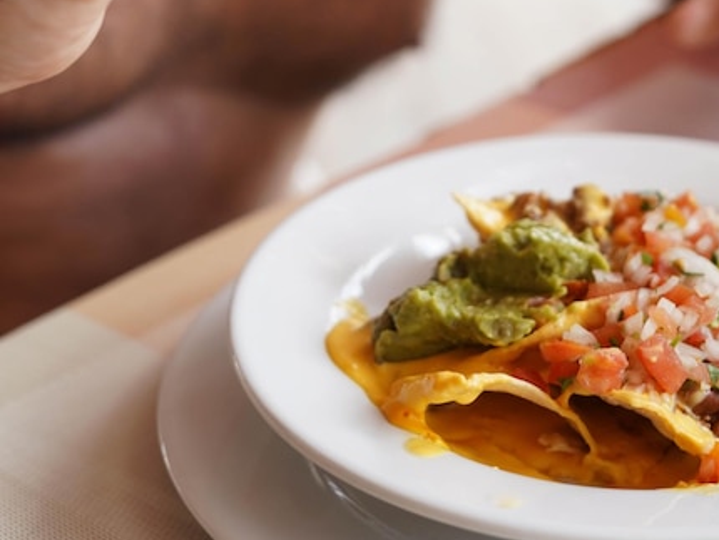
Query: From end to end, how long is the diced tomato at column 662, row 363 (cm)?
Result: The true length of the diced tomato at column 662, row 363, not its pixel size, is 1.5 cm.
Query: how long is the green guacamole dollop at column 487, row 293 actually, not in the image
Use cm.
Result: Measured end to end, the green guacamole dollop at column 487, row 293 is approximately 6.6 cm.
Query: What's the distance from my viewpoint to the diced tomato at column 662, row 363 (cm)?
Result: Seen from the camera, the diced tomato at column 662, row 363 lies at a depth of 51.9 cm.
